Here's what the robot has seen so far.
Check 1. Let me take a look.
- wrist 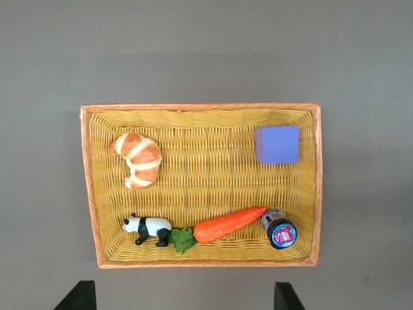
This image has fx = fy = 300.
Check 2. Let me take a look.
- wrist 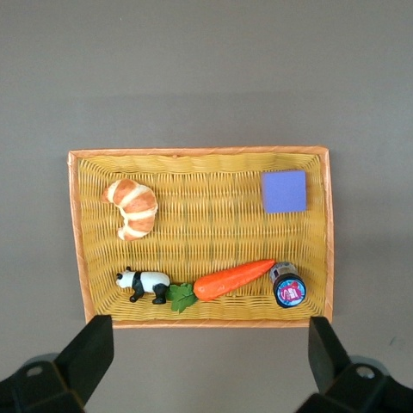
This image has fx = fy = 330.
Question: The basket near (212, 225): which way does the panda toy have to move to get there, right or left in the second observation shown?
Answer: Right.

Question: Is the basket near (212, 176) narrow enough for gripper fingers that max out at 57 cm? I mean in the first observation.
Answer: Yes.

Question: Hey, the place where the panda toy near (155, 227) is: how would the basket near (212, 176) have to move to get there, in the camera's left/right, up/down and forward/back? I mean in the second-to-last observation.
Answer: Left by 11 cm, down by 9 cm, back by 2 cm.

